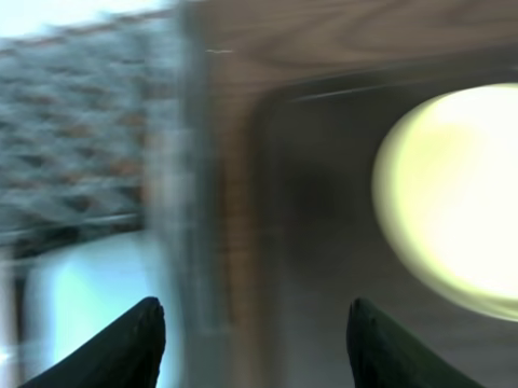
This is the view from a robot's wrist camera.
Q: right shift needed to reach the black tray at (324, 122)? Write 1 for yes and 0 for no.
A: 1
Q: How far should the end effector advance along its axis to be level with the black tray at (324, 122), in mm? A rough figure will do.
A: 246 millimetres.
